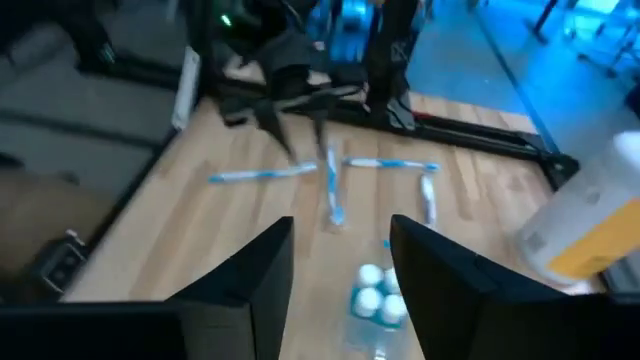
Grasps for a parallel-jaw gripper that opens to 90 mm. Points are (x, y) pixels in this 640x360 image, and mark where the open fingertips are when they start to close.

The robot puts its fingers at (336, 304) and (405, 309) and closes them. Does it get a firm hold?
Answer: Yes

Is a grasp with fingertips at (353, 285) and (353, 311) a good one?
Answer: No

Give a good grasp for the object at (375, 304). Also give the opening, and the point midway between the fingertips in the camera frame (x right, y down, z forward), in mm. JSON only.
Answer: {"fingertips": [[342, 281], [410, 328]], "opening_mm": 85, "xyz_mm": [62, 138, 353]}

